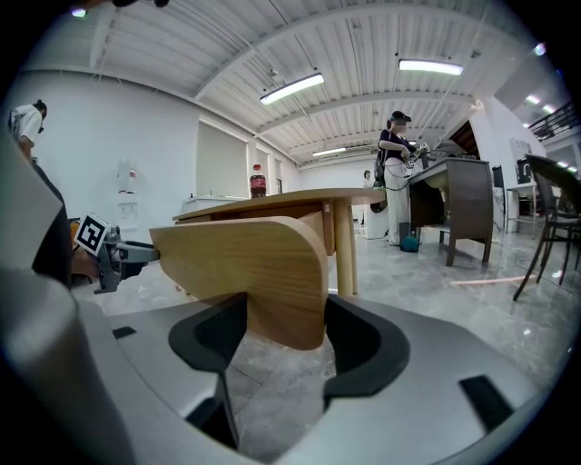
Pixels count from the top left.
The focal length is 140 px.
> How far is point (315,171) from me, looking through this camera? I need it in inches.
218.4
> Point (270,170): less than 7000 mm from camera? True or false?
true
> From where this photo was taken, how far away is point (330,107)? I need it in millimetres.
2359
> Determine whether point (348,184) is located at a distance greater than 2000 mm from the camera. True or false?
true
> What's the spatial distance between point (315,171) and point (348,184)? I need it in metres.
1.497
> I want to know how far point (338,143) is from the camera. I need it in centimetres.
404.4
